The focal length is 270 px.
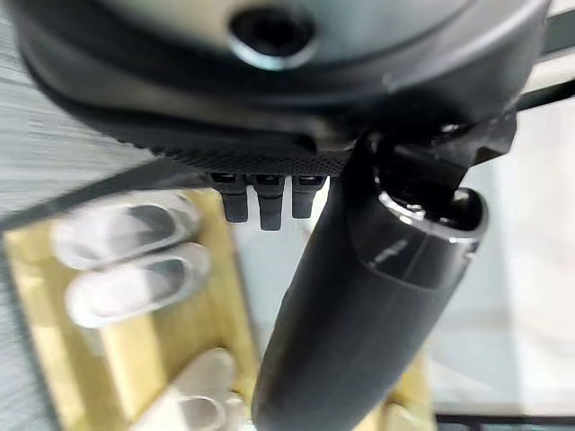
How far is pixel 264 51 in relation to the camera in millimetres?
45

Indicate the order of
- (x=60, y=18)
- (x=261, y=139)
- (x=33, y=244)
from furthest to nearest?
(x=33, y=244)
(x=261, y=139)
(x=60, y=18)

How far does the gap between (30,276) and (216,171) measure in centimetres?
58.2

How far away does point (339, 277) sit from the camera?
6.3 cm

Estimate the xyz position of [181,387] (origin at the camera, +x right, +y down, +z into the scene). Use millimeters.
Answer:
(-202, 270, 460)

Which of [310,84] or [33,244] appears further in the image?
[33,244]

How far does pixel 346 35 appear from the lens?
4.2cm

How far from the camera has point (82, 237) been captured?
1.224 ft

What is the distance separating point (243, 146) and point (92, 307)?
433mm

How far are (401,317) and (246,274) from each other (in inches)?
22.71

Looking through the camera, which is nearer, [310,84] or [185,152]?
[310,84]

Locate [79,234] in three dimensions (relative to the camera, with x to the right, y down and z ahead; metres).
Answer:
(-0.302, 0.011, 0.371)

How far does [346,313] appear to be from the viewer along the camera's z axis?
6.4 cm

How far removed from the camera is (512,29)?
0.04 m

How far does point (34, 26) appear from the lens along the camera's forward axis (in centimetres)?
4.0

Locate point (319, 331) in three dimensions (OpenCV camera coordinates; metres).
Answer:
(0.005, 0.027, 0.069)

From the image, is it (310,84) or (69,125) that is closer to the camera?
(310,84)

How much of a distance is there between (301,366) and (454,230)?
0.173ft

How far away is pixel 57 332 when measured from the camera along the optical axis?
48.4 cm

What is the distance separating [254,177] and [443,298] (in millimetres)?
90

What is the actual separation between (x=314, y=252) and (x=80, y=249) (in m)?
0.43

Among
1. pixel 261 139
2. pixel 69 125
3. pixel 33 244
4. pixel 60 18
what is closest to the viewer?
pixel 60 18

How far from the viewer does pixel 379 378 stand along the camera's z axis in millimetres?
72
